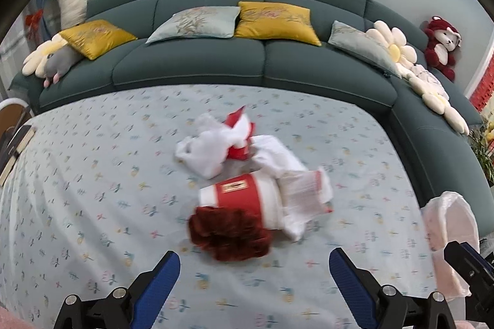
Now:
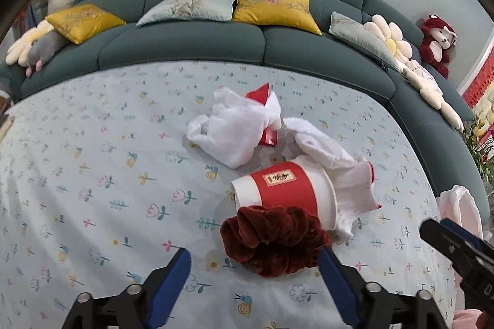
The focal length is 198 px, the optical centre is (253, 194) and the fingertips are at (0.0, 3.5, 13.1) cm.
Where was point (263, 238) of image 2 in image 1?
[211, 230]
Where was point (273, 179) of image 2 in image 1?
[229, 187]
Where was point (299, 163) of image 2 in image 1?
[255, 174]
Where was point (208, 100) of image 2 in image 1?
[196, 122]
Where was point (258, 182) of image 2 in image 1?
[219, 189]
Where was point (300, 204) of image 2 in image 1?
[246, 206]
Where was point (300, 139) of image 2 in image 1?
[254, 156]
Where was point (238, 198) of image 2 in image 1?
[201, 201]
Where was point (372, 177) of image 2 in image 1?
[318, 185]
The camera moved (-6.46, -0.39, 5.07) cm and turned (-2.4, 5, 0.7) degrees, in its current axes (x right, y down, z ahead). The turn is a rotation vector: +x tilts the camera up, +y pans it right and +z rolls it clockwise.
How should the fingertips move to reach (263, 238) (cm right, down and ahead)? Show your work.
Same point in image 1: (211, 230)
Lens distortion: small
With the camera's turn undone = (211, 230) rotated by (2.4, -5, -0.7) degrees = (193, 223)
Shift in x = 193 − 263 = -70 px
Pixels from centre = 193 − 253 = -60 px
Depth = (focal length × move right − pixels from centre × move ahead) / shift = (198 × (-6.46) − (-60) × 5.07) / (-70) = (-1279.08 − (-304.2)) / (-70) = -974.88 / (-70) = 13.9 cm
Right of the camera = (x − centre x) × depth / focal length = (263 − 253) × 13.9 / 198 = 0.7 cm
Down from the camera = (y − centre y) × depth / focal length = (238 − 194) × 13.9 / 198 = 3.1 cm
From the fingertips = (right, down, depth) − fingertips = (0.7, 3.1, 13.9) − (0.0, 3.5, 13.1) = (0.7, -0.4, 0.8) cm
Between the fingers? maybe
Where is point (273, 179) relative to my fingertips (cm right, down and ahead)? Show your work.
Same point in image 1: (229, 187)
Lens distortion: small
With the camera's turn undone = (229, 187) rotated by (2.4, -5, -0.7) degrees = (211, 179)
Shift in x = 211 − 273 = -62 px
Pixels from centre = 211 − 253 = -42 px
Depth = (focal length × move right − pixels from centre × move ahead) / shift = (198 × (-6.46) − (-42) × 5.07) / (-62) = (-1279.08 − (-212.94)) / (-62) = -1066.14 / (-62) = 17.2 cm
Right of the camera = (x − centre x) × depth / focal length = (273 − 253) × 17.2 / 198 = 1.7 cm
Down from the camera = (y − centre y) × depth / focal length = (179 − 194) × 17.2 / 198 = -1.3 cm
From the fingertips = (right, down, depth) − fingertips = (1.7, -1.3, 17.2) − (0.0, 3.5, 13.1) = (1.7, -4.8, 4.1) cm
Between the fingers? no
